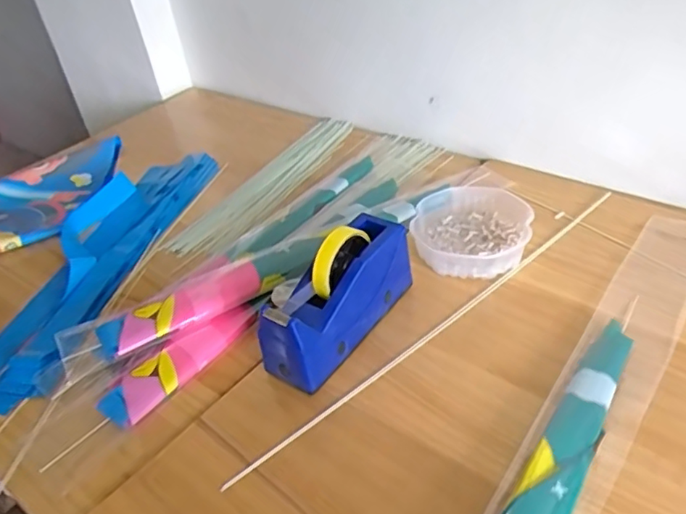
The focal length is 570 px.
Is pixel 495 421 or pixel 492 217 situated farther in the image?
pixel 492 217

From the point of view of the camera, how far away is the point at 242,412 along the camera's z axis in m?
0.61

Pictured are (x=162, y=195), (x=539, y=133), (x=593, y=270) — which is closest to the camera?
(x=593, y=270)

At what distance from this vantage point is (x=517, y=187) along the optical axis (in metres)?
0.86

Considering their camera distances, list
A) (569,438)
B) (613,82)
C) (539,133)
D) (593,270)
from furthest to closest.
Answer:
(539,133)
(613,82)
(593,270)
(569,438)

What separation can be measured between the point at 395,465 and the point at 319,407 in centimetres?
10.4

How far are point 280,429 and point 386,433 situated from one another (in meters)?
0.11

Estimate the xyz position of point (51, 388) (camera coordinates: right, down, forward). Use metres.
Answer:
(-0.339, 0.154, 0.686)

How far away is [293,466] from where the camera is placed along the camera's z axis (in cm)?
55.0

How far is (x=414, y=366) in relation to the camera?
0.62 meters

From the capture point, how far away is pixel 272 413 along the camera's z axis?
59.8 cm

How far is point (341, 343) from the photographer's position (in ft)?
2.03

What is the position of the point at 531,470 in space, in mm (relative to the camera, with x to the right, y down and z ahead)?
(160, 181, 476)

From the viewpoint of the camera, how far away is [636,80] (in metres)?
0.77

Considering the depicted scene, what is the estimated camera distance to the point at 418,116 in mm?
1013

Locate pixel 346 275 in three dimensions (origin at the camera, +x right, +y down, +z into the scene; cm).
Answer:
(0.4, 2.0, 61.6)

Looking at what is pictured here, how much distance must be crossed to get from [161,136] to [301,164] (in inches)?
20.76

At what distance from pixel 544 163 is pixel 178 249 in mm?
578

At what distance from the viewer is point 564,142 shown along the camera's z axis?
2.788 feet

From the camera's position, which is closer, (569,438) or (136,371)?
(569,438)

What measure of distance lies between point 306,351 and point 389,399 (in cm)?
10.2

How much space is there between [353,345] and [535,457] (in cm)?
23.1
